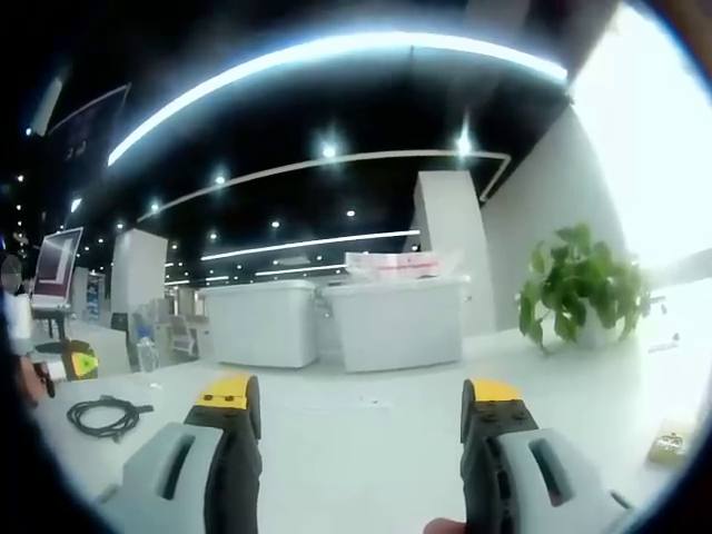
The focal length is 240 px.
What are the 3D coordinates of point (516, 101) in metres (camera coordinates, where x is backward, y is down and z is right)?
(-1.651, -1.772, 1.598)

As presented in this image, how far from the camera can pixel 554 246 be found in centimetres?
48.3

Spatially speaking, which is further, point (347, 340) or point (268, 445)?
point (347, 340)

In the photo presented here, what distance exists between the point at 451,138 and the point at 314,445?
305.9 cm

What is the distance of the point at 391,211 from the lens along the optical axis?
421.8 centimetres

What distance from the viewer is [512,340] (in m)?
0.686

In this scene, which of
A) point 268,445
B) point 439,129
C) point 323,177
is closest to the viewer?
point 268,445

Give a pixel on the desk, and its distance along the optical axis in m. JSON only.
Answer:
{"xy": [367, 445], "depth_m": 0.239}

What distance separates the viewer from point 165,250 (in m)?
3.650

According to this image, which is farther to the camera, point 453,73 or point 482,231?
point 482,231

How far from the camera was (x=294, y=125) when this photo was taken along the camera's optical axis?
219.0 centimetres

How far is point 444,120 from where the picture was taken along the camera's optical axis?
85.17 inches

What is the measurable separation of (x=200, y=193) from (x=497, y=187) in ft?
15.596

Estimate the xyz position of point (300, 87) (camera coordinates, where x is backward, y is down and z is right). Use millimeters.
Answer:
(-1710, -1738, -633)

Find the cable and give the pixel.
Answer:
(102,415)

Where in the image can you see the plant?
[579, 287]

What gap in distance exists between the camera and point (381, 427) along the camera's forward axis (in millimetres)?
287

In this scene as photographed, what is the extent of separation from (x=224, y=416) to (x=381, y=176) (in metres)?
3.486

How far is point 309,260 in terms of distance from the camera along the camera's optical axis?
5242mm

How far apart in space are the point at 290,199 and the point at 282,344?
347.1cm
